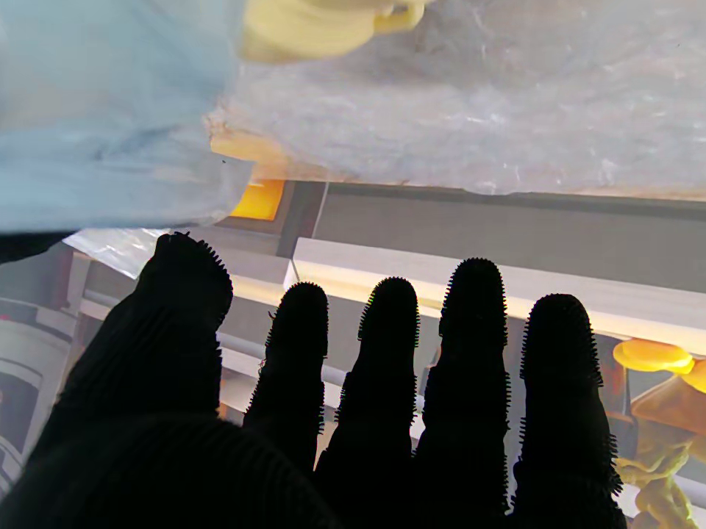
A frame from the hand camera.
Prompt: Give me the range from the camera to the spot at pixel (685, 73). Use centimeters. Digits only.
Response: 18.7

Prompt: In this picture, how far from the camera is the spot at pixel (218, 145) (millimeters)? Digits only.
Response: 466

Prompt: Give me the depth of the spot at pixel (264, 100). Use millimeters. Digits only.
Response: 311

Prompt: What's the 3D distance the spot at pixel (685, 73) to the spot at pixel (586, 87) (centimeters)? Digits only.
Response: 4.2

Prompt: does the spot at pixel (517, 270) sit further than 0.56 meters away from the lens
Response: No

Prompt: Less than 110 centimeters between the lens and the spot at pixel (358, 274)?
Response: Yes

